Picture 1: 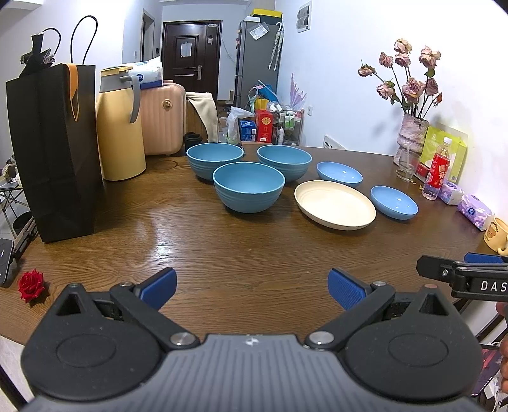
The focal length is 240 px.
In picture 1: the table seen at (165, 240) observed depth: 40.2 centimeters
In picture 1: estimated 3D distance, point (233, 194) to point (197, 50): 468.1 centimeters
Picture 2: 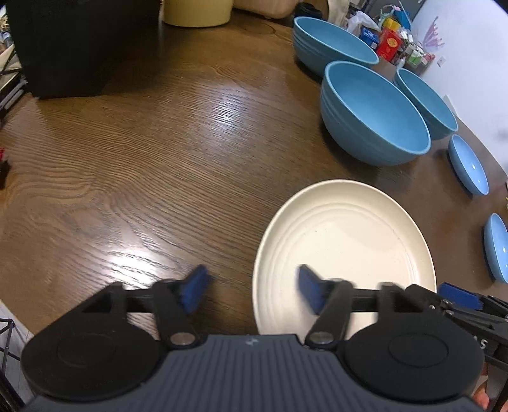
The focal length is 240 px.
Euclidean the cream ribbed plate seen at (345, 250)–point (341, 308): 13.6 centimeters
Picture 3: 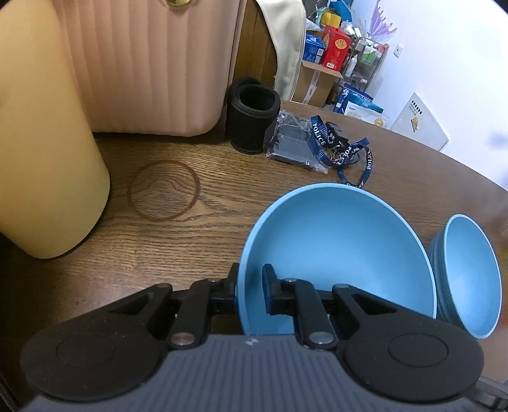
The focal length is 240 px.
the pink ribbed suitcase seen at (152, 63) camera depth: 16.4 centimeters
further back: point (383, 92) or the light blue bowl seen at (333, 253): point (383, 92)
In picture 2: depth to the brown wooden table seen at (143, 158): 20.4 centimeters
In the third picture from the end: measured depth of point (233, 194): 44.0 centimeters
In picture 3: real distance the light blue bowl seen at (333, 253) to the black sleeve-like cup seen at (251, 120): 14.8 centimeters
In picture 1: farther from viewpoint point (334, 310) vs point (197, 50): point (197, 50)
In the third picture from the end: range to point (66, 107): 28.5 centimeters
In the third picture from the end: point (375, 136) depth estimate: 118.7 centimeters
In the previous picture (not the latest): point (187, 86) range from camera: 25.6 centimeters
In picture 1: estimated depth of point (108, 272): 32.4 centimeters
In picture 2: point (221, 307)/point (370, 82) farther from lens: point (370, 82)
